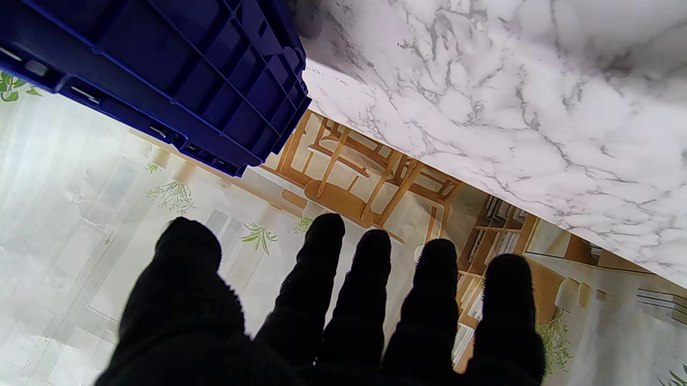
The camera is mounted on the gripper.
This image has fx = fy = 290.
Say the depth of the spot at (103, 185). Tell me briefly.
Close to 63.1 cm.

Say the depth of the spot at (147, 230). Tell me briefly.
Close to 63.1 cm.

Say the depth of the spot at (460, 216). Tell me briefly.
Close to 70.2 cm.

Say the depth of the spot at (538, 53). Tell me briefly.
Close to 16.8 cm.

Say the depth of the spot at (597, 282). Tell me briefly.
Close to 72.6 cm.

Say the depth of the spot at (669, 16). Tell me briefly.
Close to 11.7 cm.

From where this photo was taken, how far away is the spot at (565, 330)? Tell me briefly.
Its depth is about 69.7 cm.

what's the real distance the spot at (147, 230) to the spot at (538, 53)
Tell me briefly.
They're about 71.5 cm apart.

